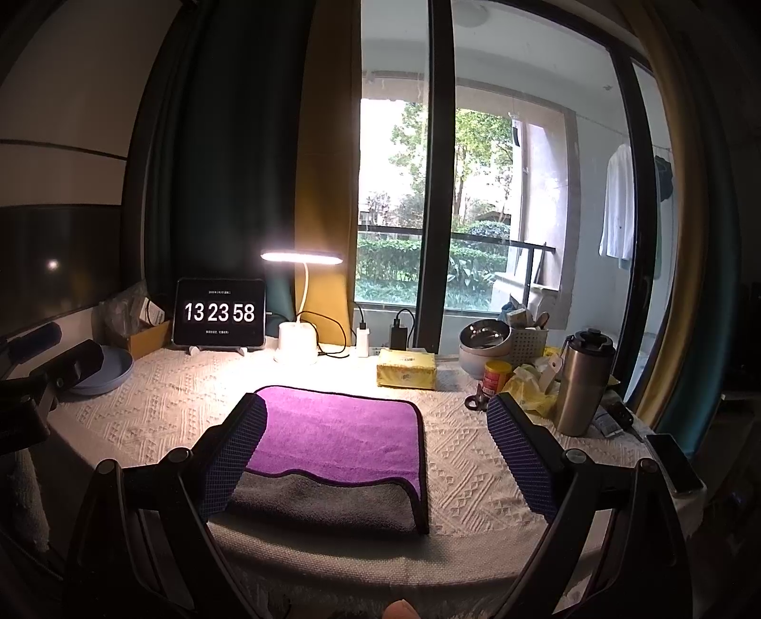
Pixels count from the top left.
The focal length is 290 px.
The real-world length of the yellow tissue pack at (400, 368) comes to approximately 11.6 centimetres.
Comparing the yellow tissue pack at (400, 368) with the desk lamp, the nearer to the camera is the yellow tissue pack.
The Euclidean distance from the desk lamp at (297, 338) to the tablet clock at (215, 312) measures 22.8 centimetres.
